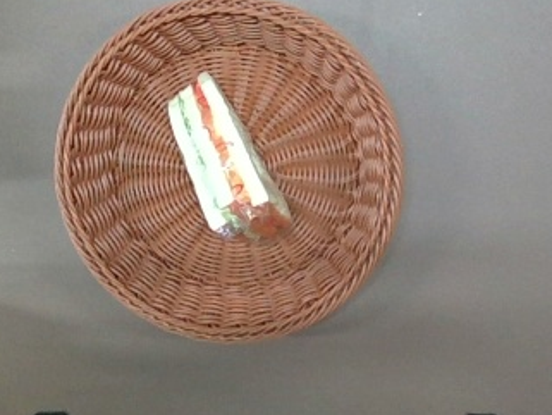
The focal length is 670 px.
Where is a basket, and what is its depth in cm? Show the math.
Pixel: (121, 245)
Opposite edges: (106, 45), (353, 292)
Size in pixels = √((353 − 106)² + (292 − 45)²) = 349 px
Real size ≈ 29.2 cm
Distance = focal length × real size / size in pixels = 670 × 29.2 / 349 = 56.1 cm
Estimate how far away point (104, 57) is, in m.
0.55
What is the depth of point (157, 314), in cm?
58.4
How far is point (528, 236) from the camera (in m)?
0.62
